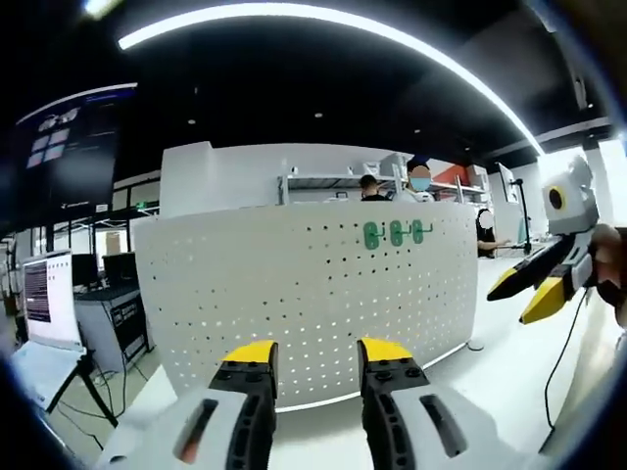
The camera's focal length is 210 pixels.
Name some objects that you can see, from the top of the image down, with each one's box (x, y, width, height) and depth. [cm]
metal shelf: [287, 174, 107, 17]; 253.6 cm
metal shelf: [429, 182, 56, 12]; 285.7 cm
white pegboard: [136, 203, 341, 204]; 30.9 cm
green hook: [411, 219, 22, 25]; 35.6 cm
green hook: [390, 220, 22, 27]; 34.5 cm
green hook: [363, 221, 22, 29]; 33.3 cm

